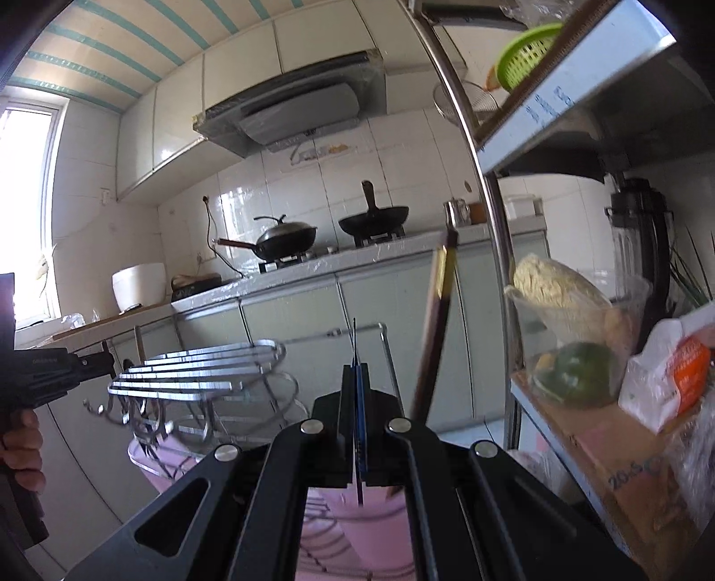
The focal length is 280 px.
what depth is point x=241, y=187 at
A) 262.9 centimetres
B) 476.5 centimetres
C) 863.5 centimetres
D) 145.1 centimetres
D
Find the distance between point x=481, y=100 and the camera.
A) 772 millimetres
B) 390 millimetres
B
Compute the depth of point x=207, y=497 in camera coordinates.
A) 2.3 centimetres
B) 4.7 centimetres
B
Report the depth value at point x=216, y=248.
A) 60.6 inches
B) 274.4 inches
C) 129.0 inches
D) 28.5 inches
A
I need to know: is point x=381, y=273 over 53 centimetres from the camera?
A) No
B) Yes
B
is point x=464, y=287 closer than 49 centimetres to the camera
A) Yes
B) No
B
